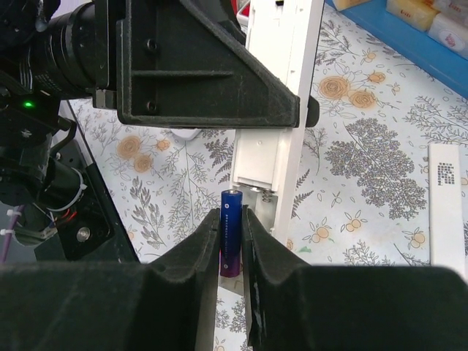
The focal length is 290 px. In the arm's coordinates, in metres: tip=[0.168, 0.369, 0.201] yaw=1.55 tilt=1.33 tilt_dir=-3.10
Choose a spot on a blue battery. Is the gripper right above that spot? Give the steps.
Blue battery: at (231, 197)
Going straight down, the gripper lands at: (231, 215)
Offset right in the image: about 0.005 m
Offset up in the image: about 0.002 m
Image right, in the arm's axes = (cos(yaw), sin(yaw)) = (cos(1.55), sin(1.55)) = (0.021, 1.000)
Image up, in the arm's axes = (-sin(yaw), cos(yaw)) = (-1.000, 0.021)
Move = offset right * image right + offset up * image up = 0.005 * (0.021, 1.000) + 0.002 * (-1.000, 0.021) = (-0.002, 0.005) m
Goal = tip + move = (0.168, 0.369) + (-0.002, 0.005) = (0.166, 0.374) m
Distance to move = sqrt((-0.002)^2 + 0.005^2) = 0.005 m
Lined up (within 0.02 m)? 0.005 < 0.02, so yes
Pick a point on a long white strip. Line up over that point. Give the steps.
Long white strip: at (447, 239)
Going straight down, the gripper lands at: (231, 215)
Offset right in the image: about 0.173 m
Offset up in the image: about 0.022 m (as if seen from straight overhead; perspective puts the point's pixel below the landing spot)
Image right, in the arm's axes = (cos(yaw), sin(yaw)) = (cos(1.55), sin(1.55)) = (0.021, 1.000)
Image up, in the arm's axes = (-sin(yaw), cos(yaw)) = (-1.000, 0.021)
Move = offset right * image right + offset up * image up = 0.173 * (0.021, 1.000) + 0.022 * (-1.000, 0.021) = (-0.018, 0.173) m
Goal = tip + move = (0.168, 0.369) + (-0.018, 0.173) = (0.150, 0.542) m
Distance to move = sqrt((-0.018)^2 + 0.173^2) = 0.174 m
Lined up before moving (within 0.02 m)? 0.174 >= 0.02, so no
